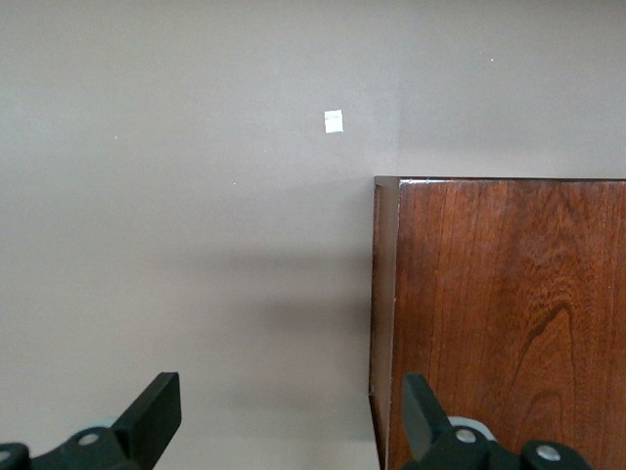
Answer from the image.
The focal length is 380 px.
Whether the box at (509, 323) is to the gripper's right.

Yes

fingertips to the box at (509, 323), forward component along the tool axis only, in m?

Looks like 0.185 metres.

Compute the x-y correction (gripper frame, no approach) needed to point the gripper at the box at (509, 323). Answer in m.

It's 0.190 metres to the right and 0.033 metres down.

